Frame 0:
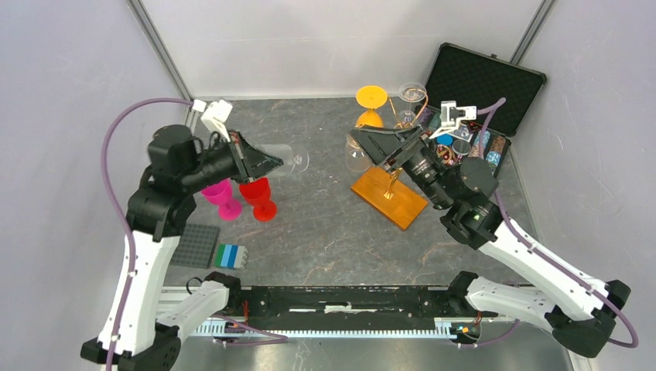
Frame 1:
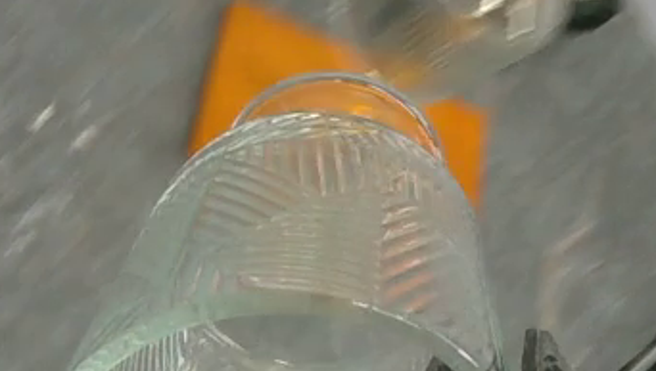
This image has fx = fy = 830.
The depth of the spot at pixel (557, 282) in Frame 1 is 26.1 in.
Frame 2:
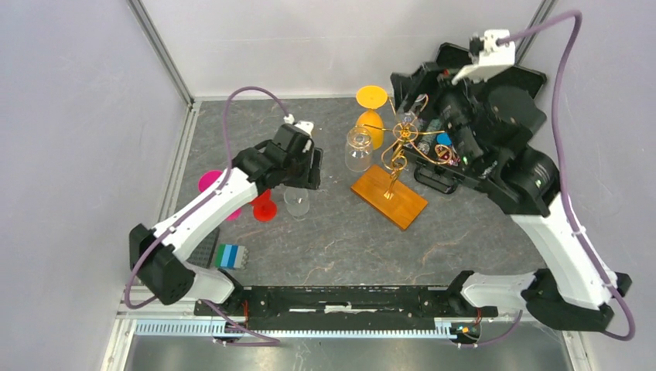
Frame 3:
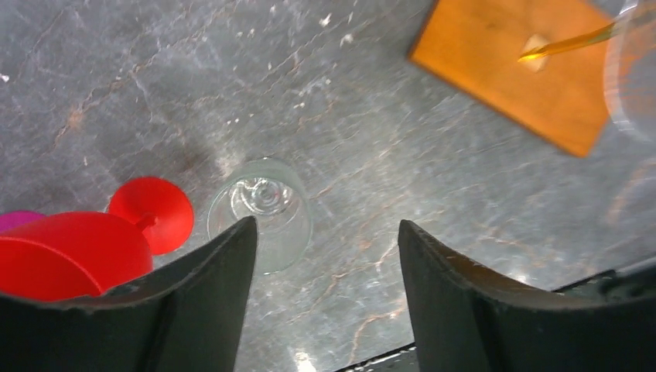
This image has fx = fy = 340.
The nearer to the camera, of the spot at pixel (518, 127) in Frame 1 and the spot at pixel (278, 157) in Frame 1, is the spot at pixel (278, 157) in Frame 1.
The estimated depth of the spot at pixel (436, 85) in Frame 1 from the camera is 14.2 in.
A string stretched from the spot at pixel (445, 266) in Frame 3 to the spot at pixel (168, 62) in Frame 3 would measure 11.3 in.
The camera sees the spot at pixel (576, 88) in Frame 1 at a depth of 29.7 in.
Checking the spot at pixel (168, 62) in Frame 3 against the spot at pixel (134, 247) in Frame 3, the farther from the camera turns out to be the spot at pixel (168, 62) in Frame 3.
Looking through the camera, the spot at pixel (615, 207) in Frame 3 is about 15.0 in away.
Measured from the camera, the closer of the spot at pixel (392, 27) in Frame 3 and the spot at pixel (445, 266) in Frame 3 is the spot at pixel (445, 266) in Frame 3.
